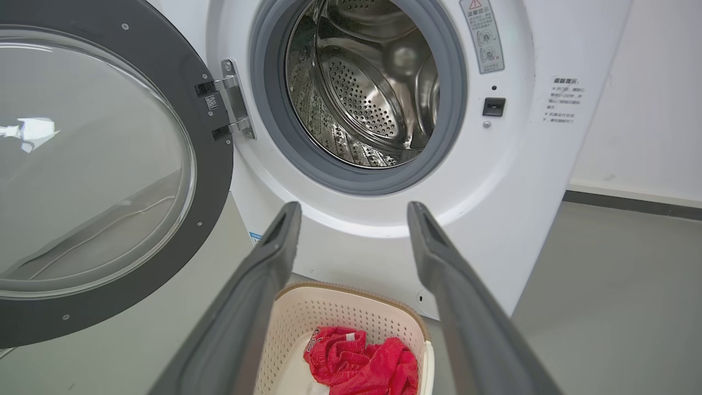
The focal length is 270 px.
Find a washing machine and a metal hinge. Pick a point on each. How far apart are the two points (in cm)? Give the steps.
Washing machine: pixel (354, 107), depth: about 81.2 cm
Metal hinge: pixel (227, 85), depth: about 46.4 cm
Difference across the image: about 23.7 cm
Depth difference = 81.2 - 46.4 = 34.8 cm
Distance = sqrt(difference across the image^2 + depth difference^2) = sqrt(23.7^2 + 34.8^2) = 42.1 cm
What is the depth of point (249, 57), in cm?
43.9
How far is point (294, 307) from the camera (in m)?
0.56
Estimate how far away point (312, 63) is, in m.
0.76
